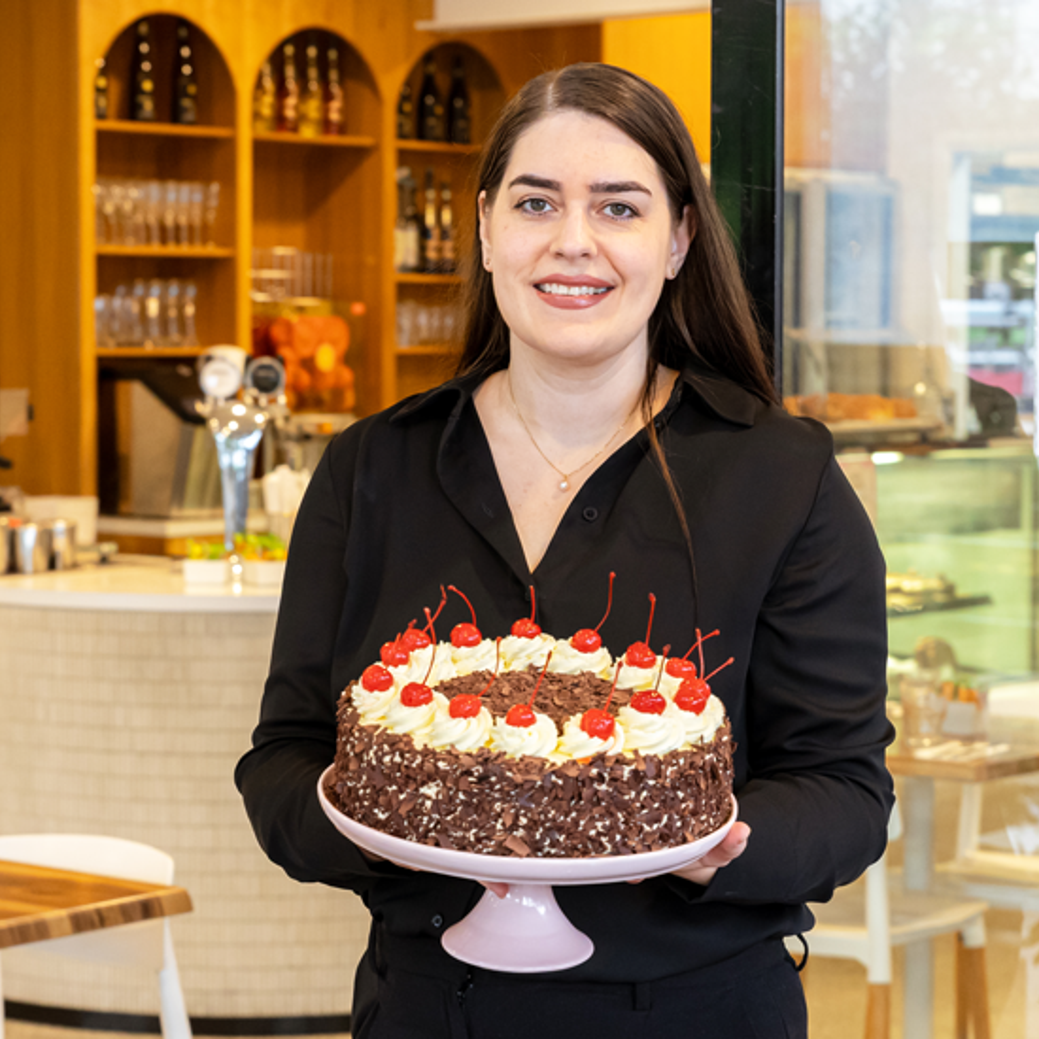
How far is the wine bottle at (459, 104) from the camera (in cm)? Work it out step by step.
Edges: (459, 55), (459, 143)
Physical span ~ 36.9 cm
Span in the image = 143 - 55 = 88 px
Focal length ~ 1800 px
Depth = focal length * physical span / span in the image = 1800 * 36.9 / 88 = 754.8 cm
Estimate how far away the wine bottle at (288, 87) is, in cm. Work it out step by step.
Edges: (291, 42), (288, 132)
Physical span ~ 34.8 cm
Span in the image = sqrt((291 - 288)**2 + (132 - 42)**2) = 90 px
Depth = focal length * physical span / span in the image = 1800 * 34.8 / 90 = 696.0 cm
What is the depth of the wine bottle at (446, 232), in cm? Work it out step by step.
Edges: (447, 183), (447, 272)
Physical span ~ 37.0 cm
Span in the image = 272 - 183 = 89 px
Depth = focal length * physical span / span in the image = 1800 * 37.0 / 89 = 748.3 cm
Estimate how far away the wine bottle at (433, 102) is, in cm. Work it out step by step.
Edges: (433, 53), (433, 141)
Physical span ~ 36.3 cm
Span in the image = 141 - 53 = 88 px
Depth = focal length * physical span / span in the image = 1800 * 36.3 / 88 = 742.5 cm
